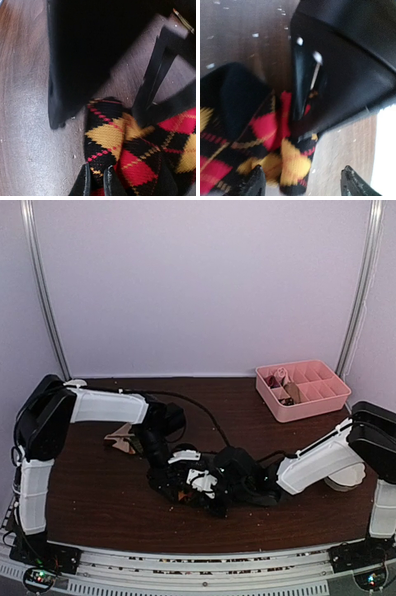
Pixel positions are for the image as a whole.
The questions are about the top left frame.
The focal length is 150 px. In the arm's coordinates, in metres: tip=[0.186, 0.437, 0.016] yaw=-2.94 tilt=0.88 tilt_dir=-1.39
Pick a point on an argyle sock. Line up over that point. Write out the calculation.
Argyle sock: at (178, 135)
Where the gripper would land: (97, 169)
Error right in the picture ≈ 0.069 m
Error up in the picture ≈ 0.021 m
Picture right, in the arm's axes = (cos(yaw), sin(yaw)) = (cos(-2.94), sin(-2.94)) = (-0.980, -0.200)
Picture up, in the arm's axes = (-sin(yaw), cos(yaw)) = (0.200, -0.980)
Move = error right × picture right + error up × picture up = 0.069 × (-0.980, -0.200) + 0.021 × (0.200, -0.980) = (-0.063, -0.034) m
New position = tip + move = (0.186, 0.437) + (-0.063, -0.034) = (0.123, 0.403) m
Distance to move = √((-0.063)² + (-0.034)²) = 0.072 m
Lined up before the move (within 0.02 m)? 0.072 ≥ 0.02, so no
